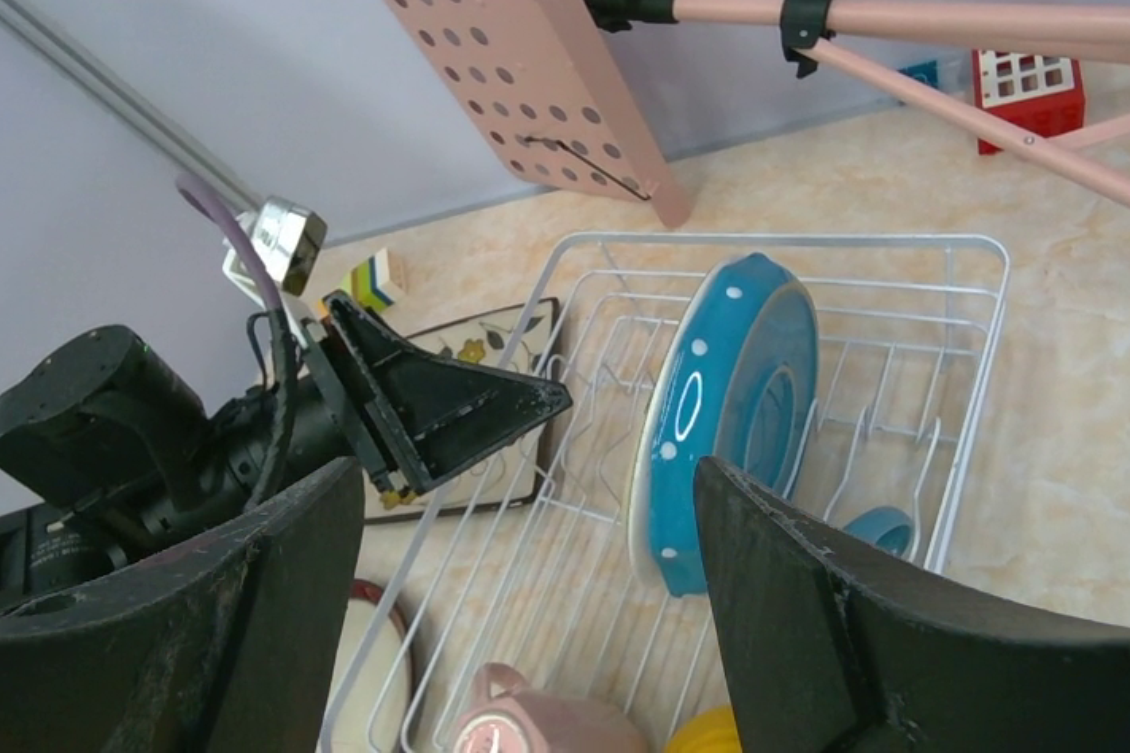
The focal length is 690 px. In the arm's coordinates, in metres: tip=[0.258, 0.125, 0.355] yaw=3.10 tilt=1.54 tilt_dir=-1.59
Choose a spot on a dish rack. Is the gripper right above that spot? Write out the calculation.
Dish rack: at (530, 594)
Spot straight below the gripper: (838, 739)
Error right in the image ~ -0.201 m
Error up in the image ~ 0.120 m
Image right, in the arm's axes = (cos(yaw), sin(yaw)) = (cos(3.10), sin(3.10)) = (-0.999, 0.042)
Image up, in the arm's axes = (-sin(yaw), cos(yaw)) = (-0.042, -0.999)
Move = error right * image right + error up * image up = -0.201 * (-0.999, 0.042) + 0.120 * (-0.042, -0.999) = (0.196, -0.128) m
Goal = tip + move = (0.258, 0.125) + (0.196, -0.128) = (0.454, -0.003) m
Distance to move = sqrt(0.196**2 + (-0.128)**2) = 0.234 m
Lined up (within 0.02 m)? 0.234 >= 0.02, so no
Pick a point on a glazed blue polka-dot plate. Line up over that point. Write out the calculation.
Glazed blue polka-dot plate: at (731, 399)
Spot straight below the gripper: (838, 739)
Error right in the image ~ 0.015 m (as if seen from straight overhead; perspective puts the point's pixel left of the landing spot)
Error up in the image ~ 0.111 m
Image right, in the arm's axes = (cos(yaw), sin(yaw)) = (cos(3.10), sin(3.10)) = (-0.999, 0.042)
Image up, in the arm's axes = (-sin(yaw), cos(yaw)) = (-0.042, -0.999)
Move = error right * image right + error up * image up = 0.015 * (-0.999, 0.042) + 0.111 * (-0.042, -0.999) = (-0.020, -0.110) m
Goal = tip + move = (0.258, 0.125) + (-0.020, -0.110) = (0.238, 0.015) m
Distance to move = sqrt((-0.020)**2 + (-0.110)**2) = 0.112 m
Lined up already (within 0.02 m)? 0.112 >= 0.02, so no
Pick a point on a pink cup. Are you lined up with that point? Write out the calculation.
Pink cup: at (520, 720)
Spot straight below the gripper: (838, 739)
Error right in the image ~ -0.128 m
Error up in the image ~ 0.000 m
Image right, in the arm's axes = (cos(yaw), sin(yaw)) = (cos(3.10), sin(3.10)) = (-0.999, 0.042)
Image up, in the arm's axes = (-sin(yaw), cos(yaw)) = (-0.042, -0.999)
Move = error right * image right + error up * image up = -0.128 * (-0.999, 0.042) + 0.000 * (-0.042, -0.999) = (0.128, -0.005) m
Goal = tip + move = (0.258, 0.125) + (0.128, -0.005) = (0.386, 0.120) m
Distance to move = sqrt(0.128**2 + (-0.005)**2) = 0.128 m
Lined up (within 0.02 m)? 0.128 >= 0.02, so no
